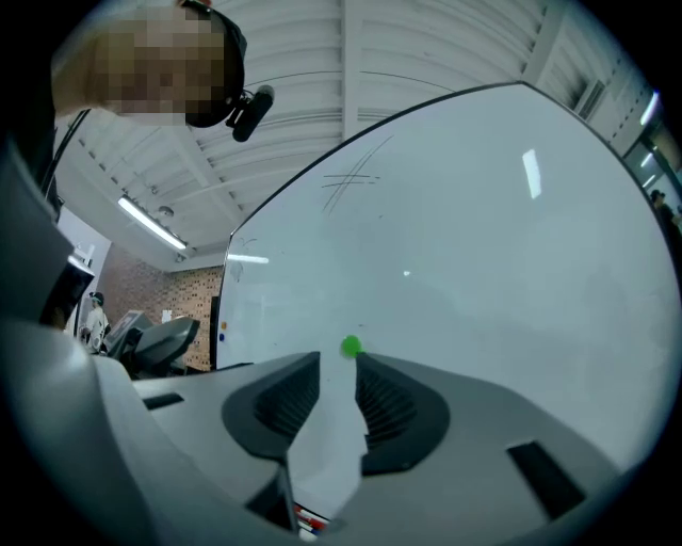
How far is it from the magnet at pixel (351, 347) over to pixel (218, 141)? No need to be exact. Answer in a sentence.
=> I get 2005 mm.
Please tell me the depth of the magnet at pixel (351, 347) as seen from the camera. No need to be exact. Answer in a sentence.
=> It's about 216 mm away.
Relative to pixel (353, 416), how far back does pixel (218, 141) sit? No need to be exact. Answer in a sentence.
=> Pixel (218, 141) is 895 mm farther back.
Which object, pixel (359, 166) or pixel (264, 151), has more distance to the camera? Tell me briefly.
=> Pixel (264, 151), I'd say.
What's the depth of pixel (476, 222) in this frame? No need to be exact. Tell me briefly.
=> About 166 mm.
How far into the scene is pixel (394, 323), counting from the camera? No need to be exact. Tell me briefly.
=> 194 mm or so.
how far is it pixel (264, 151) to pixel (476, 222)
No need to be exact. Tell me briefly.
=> Somewhere around 1869 mm.
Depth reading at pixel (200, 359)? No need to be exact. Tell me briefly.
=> Maybe 1958 mm.
